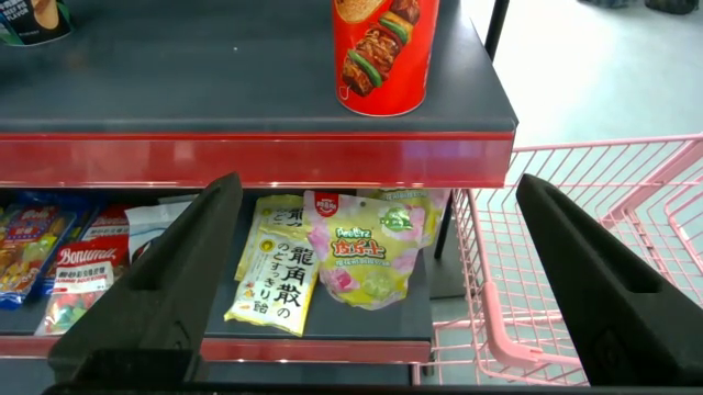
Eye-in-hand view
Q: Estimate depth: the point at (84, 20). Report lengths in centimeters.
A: ~39.0 cm
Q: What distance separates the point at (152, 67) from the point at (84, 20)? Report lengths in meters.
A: ~0.164 m
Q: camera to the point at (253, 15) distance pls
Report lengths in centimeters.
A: ~38.4 cm
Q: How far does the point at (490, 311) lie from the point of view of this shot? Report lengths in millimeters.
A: ~367 mm
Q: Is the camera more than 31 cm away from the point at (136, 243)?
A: yes
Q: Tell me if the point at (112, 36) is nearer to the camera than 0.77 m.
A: yes
